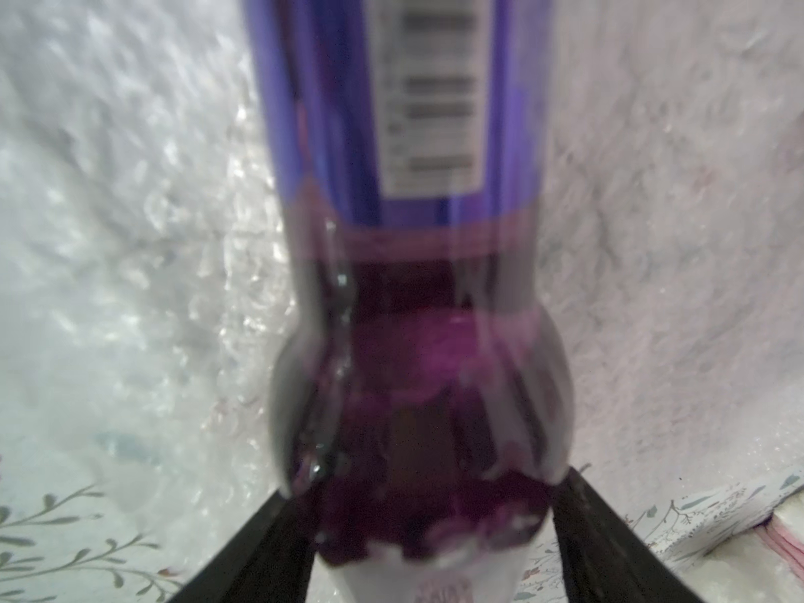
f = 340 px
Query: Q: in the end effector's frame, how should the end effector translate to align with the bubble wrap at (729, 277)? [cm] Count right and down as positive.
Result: (10, -4)
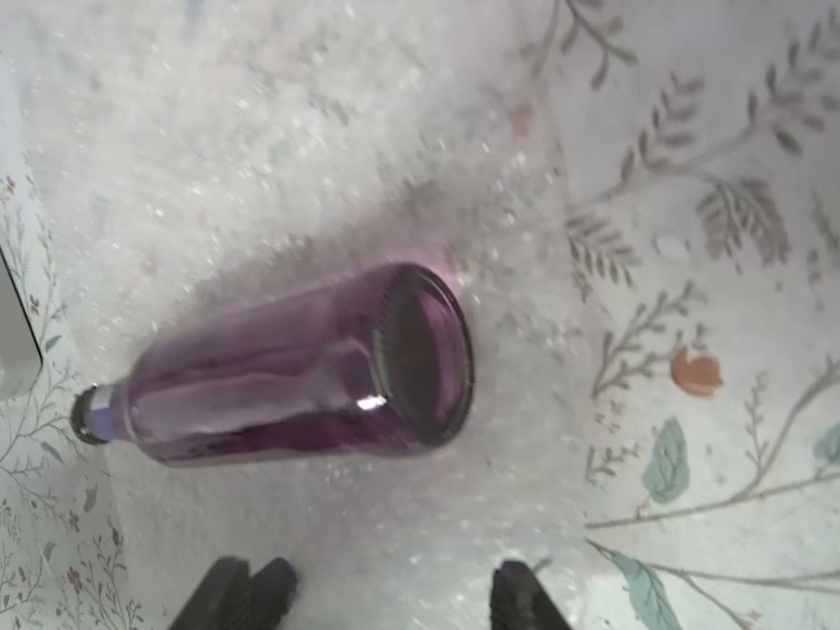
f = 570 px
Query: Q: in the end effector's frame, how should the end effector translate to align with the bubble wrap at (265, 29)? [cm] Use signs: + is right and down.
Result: (-4, -7)
